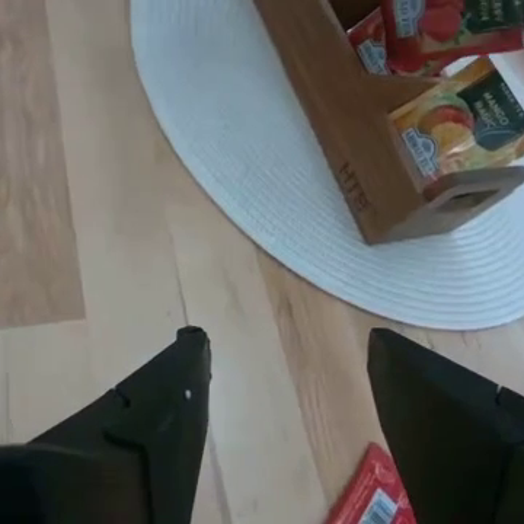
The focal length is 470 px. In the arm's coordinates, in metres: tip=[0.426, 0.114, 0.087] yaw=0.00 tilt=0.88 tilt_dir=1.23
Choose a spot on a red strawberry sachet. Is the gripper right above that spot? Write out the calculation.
Red strawberry sachet: pixel (440, 29)
Spot straight below the gripper: (177, 410)
Gap right in the picture ≈ 0.120 m
Gap up in the picture ≈ 0.209 m
Picture right, in the arm's axes = (cos(yaw), sin(yaw)) = (cos(0.00), sin(0.00)) = (1.000, 0.000)
Picture up, in the arm's axes = (-sin(yaw), cos(yaw)) = (0.000, 1.000)
Move = gap right · picture right + gap up · picture up = 0.120 · (1.000, 0.000) + 0.209 · (0.000, 1.000) = (0.120, 0.209) m
Target = tip + move = (0.426, 0.114) + (0.120, 0.209) = (0.546, 0.323) m
Distance to move = √(0.120² + 0.209²) = 0.241 m
Lined up (within 0.02 m)? 0.241 ≥ 0.02, so no
